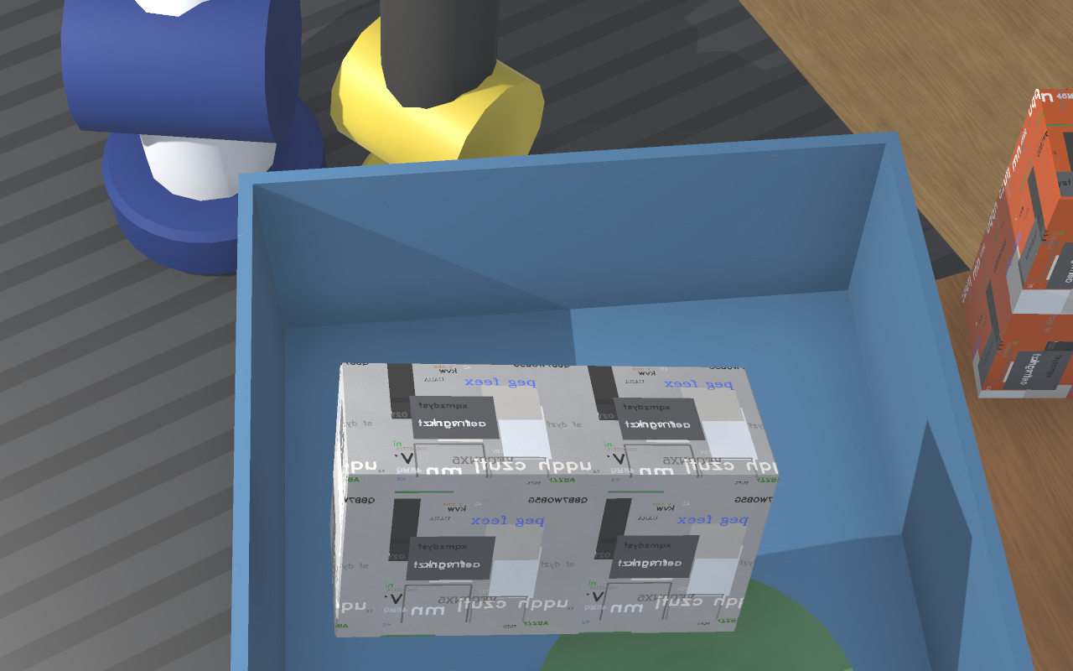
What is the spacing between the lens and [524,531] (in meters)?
0.670

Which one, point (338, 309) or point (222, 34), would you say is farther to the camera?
point (338, 309)

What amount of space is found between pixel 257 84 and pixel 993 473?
1.289 ft

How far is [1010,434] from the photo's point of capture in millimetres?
844

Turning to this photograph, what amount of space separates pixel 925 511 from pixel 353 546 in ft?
0.859

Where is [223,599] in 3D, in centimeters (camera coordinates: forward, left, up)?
(79.7, 14.4, -12.1)

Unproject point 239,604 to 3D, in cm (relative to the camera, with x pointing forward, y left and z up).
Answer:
(66.5, 11.4, -10.3)

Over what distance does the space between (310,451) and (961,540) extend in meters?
0.310

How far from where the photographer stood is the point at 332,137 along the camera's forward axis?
948 millimetres

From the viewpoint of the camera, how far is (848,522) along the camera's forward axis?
0.815 metres

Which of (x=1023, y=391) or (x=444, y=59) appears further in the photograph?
(x=1023, y=391)

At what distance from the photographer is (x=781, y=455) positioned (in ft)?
2.739

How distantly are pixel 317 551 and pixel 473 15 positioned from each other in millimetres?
256

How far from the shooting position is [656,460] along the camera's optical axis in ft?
2.183

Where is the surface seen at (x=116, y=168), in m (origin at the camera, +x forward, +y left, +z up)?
(0.891, 0.215, 0.086)

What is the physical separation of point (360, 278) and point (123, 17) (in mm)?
165

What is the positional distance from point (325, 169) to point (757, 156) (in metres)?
0.196

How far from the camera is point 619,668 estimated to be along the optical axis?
744mm

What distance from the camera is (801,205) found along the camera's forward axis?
0.825m

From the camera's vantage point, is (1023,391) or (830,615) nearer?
(830,615)

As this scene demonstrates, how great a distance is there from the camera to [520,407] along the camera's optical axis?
679 millimetres
